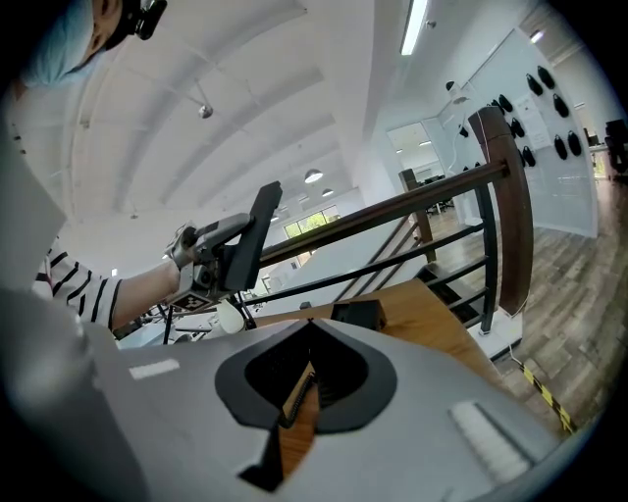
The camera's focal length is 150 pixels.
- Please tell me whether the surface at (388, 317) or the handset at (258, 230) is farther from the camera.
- the surface at (388, 317)
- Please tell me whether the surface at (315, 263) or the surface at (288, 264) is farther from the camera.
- the surface at (288, 264)
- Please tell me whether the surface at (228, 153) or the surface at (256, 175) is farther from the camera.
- the surface at (256, 175)
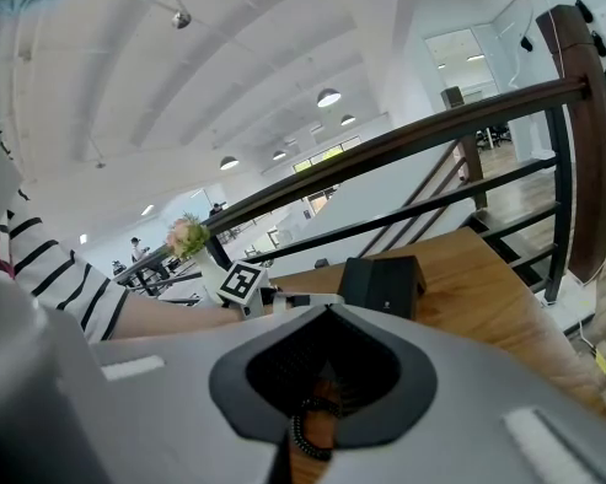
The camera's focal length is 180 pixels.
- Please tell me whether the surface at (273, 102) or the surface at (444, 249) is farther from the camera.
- the surface at (273, 102)
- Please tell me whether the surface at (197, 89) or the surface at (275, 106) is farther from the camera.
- the surface at (275, 106)
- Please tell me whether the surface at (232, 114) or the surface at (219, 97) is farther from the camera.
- the surface at (232, 114)
